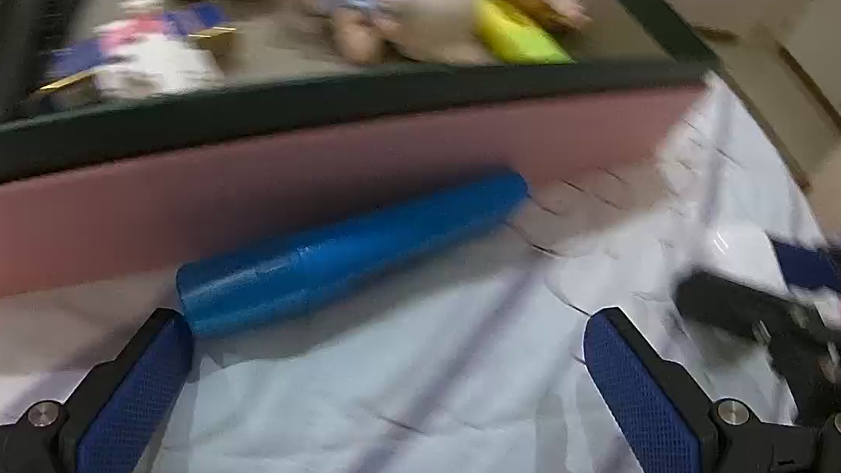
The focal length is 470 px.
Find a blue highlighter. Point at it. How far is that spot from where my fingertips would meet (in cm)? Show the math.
Where the fingertips would meet: at (384, 299), depth ≈ 13.1 cm
Blue highlighter: at (291, 275), depth ≈ 10.7 cm
Forward = object depth − fingertip depth = 10.7 − 13.1 = -2.4 cm
Right of the fingertips ≈ -2.1 cm
Down from the fingertips ≈ -1.2 cm
Distance = √(forward² + right² + down²) = √((-2.4)² + (-2.1)² + (-1.2)²) = 3.4 cm
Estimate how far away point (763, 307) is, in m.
0.106
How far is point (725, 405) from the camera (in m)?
0.063
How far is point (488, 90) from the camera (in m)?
0.110
